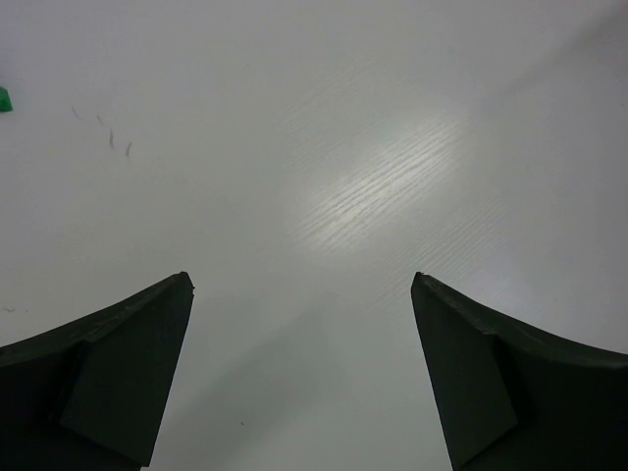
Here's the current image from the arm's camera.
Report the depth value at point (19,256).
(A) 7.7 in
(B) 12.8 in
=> (B) 12.8 in
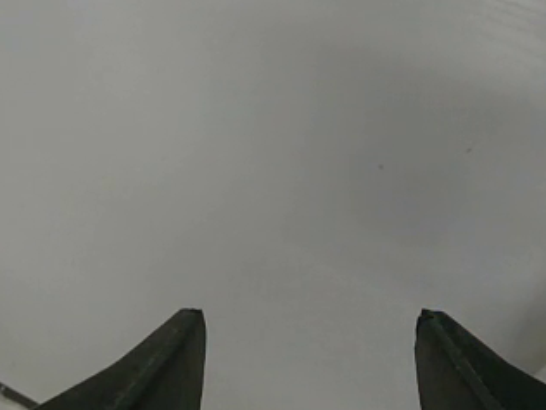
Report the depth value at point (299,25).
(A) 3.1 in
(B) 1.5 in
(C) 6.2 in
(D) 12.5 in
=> (D) 12.5 in
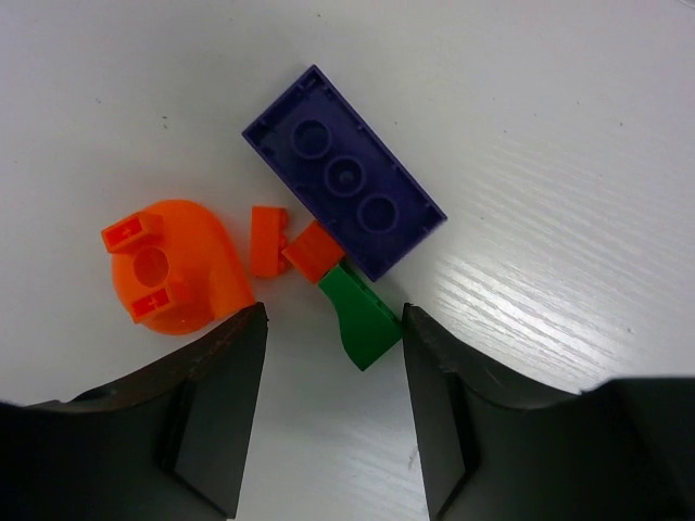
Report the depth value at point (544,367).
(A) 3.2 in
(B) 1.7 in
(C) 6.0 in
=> (C) 6.0 in
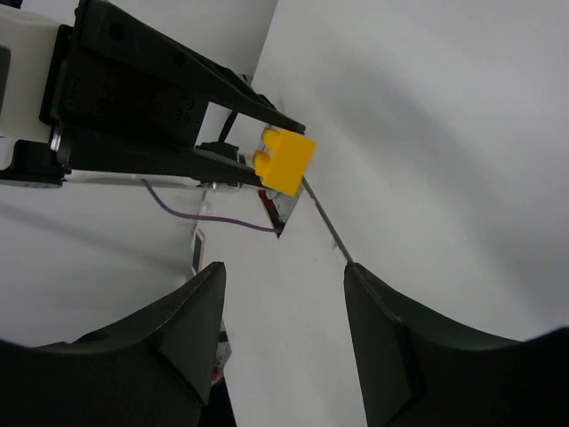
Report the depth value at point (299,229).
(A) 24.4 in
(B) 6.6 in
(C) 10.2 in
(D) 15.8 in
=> (A) 24.4 in
